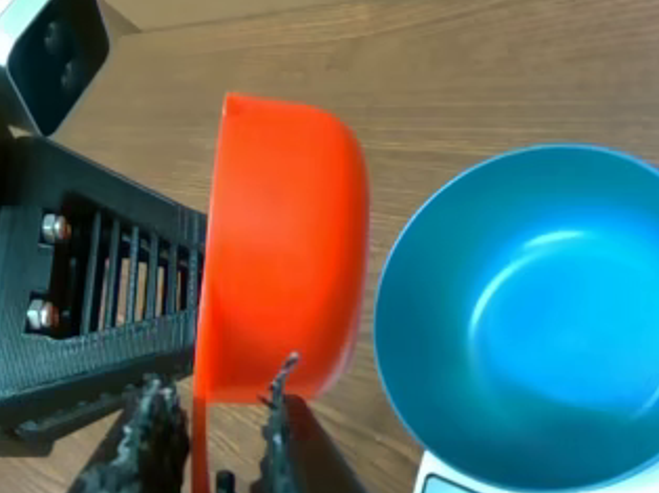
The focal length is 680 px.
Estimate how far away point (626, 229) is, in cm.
35.0
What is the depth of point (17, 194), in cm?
16.0
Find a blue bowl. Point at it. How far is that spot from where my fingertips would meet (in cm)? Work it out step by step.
Where the fingertips would meet: pixel (232, 427), depth ≈ 9.5 cm
Blue bowl: pixel (559, 296), depth ≈ 37.0 cm
Forward = object depth - fingertip depth = 37.0 - 9.5 = 27.5 cm
Right of the fingertips ≈ 17.8 cm
Down from the fingertips ≈ 3.1 cm
Straight-line distance = √(forward² + right² + down²) = √(27.5² + 17.8² + 3.1²) = 32.9 cm
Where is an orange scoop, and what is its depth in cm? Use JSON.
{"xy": [284, 275], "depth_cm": 11.8}
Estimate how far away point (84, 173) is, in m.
0.165
